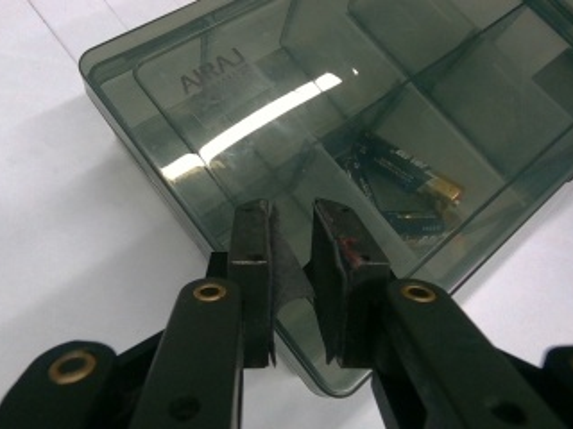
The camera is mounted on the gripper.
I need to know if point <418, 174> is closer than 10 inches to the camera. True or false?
True.
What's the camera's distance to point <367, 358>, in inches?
3.2 inches.
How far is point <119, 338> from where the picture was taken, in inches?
5.4 inches.
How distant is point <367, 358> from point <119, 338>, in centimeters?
9.7 centimeters.
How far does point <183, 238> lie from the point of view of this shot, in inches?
6.1 inches.
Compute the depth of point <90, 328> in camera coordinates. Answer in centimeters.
13.6 centimeters.
